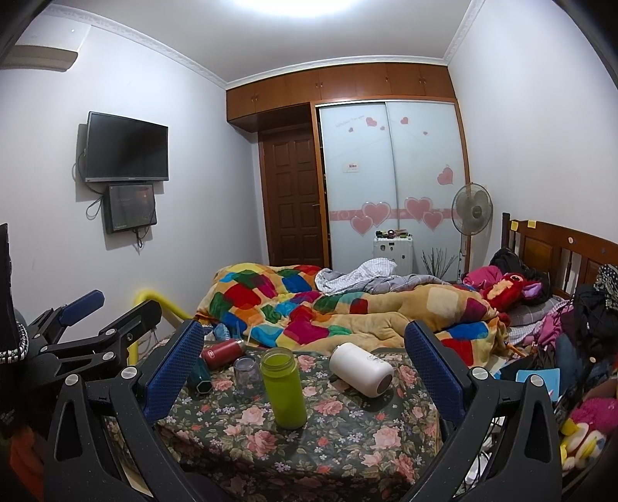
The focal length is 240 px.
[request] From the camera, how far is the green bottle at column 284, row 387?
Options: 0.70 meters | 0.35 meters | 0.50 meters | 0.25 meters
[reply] 0.35 meters
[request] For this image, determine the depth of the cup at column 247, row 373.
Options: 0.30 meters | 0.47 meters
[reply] 0.47 meters
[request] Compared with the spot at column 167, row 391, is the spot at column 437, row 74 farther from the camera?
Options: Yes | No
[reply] Yes
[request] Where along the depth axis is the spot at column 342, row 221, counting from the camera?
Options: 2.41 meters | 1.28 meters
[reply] 2.41 meters
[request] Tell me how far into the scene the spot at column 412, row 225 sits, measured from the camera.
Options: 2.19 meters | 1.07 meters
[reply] 2.19 meters
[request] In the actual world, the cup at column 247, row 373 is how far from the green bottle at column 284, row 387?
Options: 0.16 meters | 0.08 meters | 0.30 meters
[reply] 0.16 meters
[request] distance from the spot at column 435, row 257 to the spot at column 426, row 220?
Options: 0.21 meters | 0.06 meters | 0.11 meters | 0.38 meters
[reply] 0.38 meters
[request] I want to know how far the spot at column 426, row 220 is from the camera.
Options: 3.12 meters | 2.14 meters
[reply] 2.14 meters
